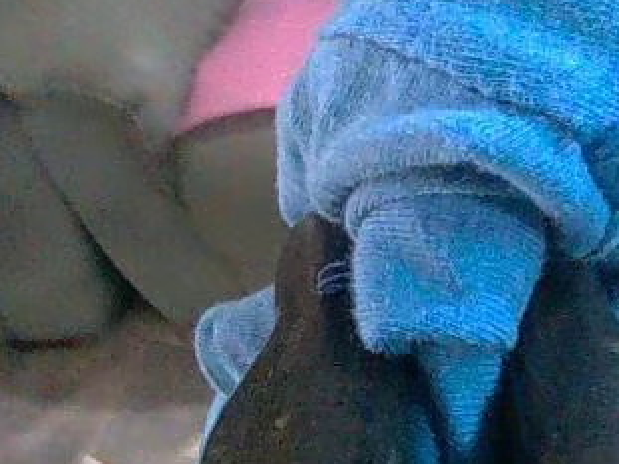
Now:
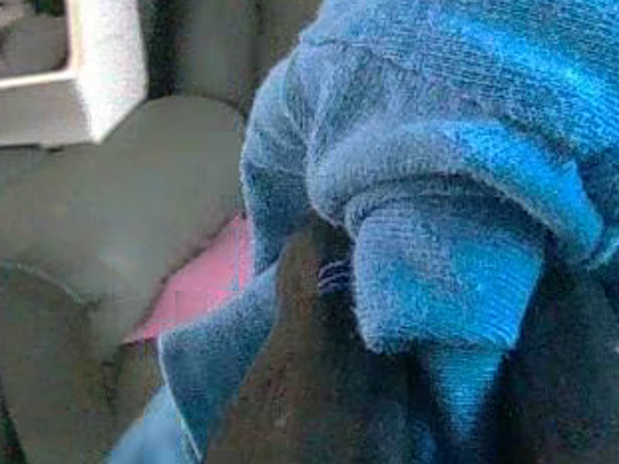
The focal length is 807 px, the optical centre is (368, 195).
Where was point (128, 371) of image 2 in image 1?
[185, 164]
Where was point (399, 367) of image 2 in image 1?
on the gripper
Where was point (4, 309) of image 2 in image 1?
[51, 134]
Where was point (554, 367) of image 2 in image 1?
on the gripper
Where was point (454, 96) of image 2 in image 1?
moved
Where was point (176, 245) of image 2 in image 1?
[195, 34]
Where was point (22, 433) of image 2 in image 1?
[107, 244]
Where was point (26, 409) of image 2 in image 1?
[103, 221]
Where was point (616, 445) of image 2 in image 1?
on the gripper
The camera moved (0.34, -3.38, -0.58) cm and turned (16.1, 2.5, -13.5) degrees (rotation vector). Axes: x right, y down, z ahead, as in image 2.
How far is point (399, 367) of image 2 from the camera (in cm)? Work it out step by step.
Same point in image 1: it moves with the camera, so can't triangulate
Estimated depth ≈ 6.5 cm
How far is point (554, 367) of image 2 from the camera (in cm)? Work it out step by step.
Same point in image 1: it moves with the camera, so can't triangulate
Estimated depth ≈ 6.5 cm
